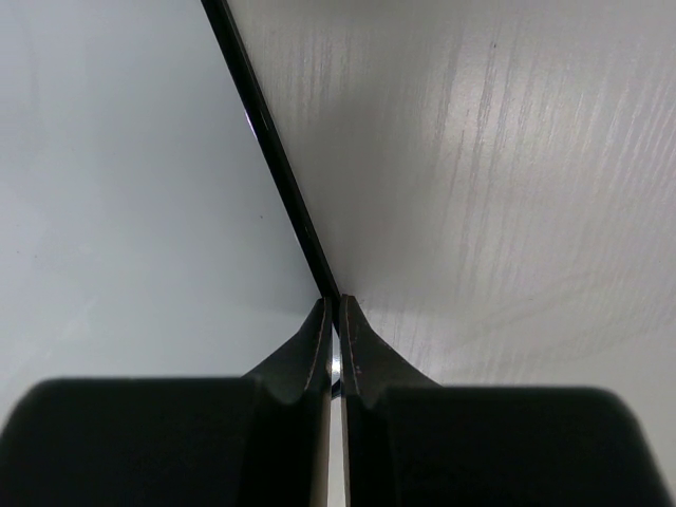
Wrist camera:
Q: What's the distance to the surface at 318,70 from the camera position?
A: 0.112 m.
Q: How far apart, point to point, are the surface at 542,373 and the surface at 339,464?
A: 0.094 m.
Q: Need the camera-distance difference: the surface at 244,321 minus the surface at 192,86.
A: 0.036 m.
Q: How far into the scene is the surface at 542,373, counting from the camera?
A: 0.153 m.
